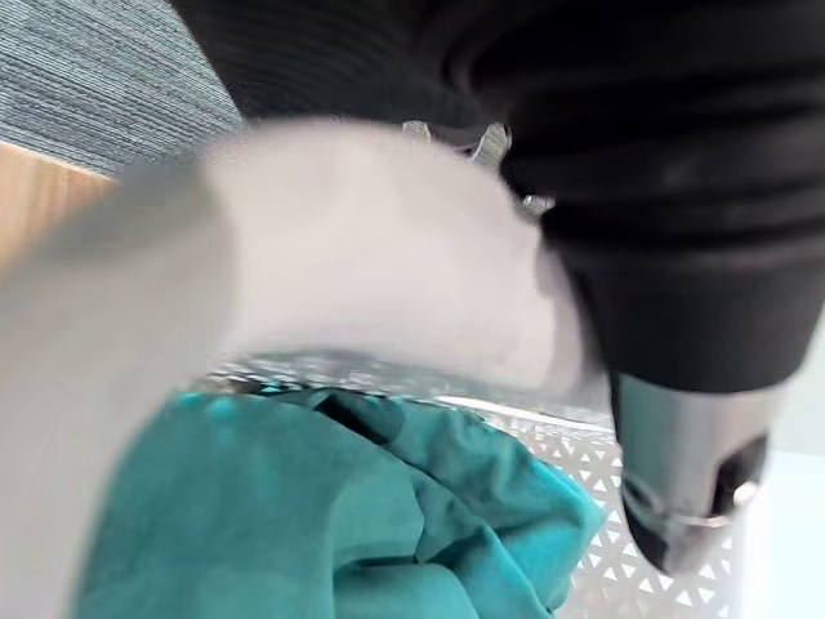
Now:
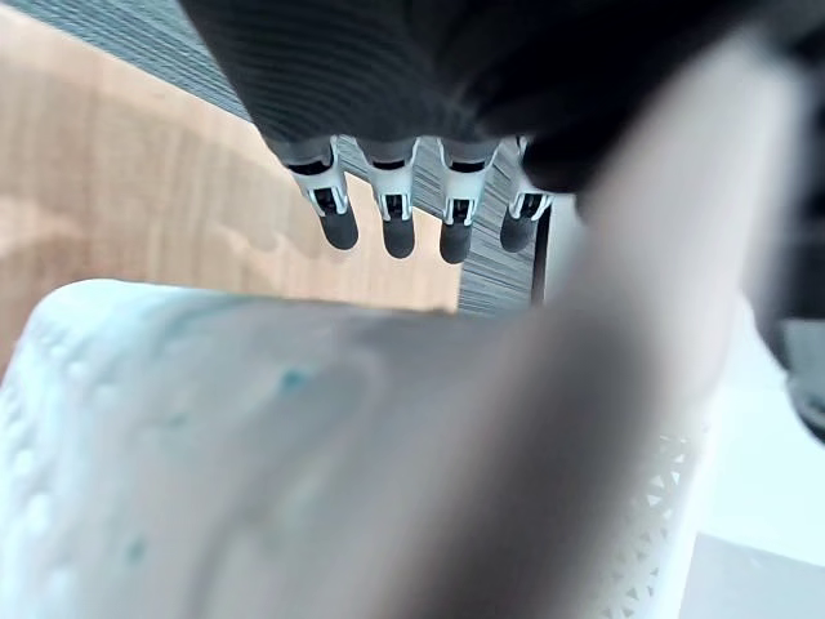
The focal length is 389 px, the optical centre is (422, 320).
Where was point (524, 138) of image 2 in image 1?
on the gripper
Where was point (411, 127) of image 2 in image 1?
on the gripper
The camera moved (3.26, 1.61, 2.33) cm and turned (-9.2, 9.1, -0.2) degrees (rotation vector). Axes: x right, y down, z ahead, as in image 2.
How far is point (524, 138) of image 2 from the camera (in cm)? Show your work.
Match in image 1: it moves with the camera, so can't triangulate
Depth by eye ~ 5.2 cm
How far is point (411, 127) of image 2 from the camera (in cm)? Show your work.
Match in image 1: it moves with the camera, so can't triangulate
Depth by eye ~ 6.2 cm
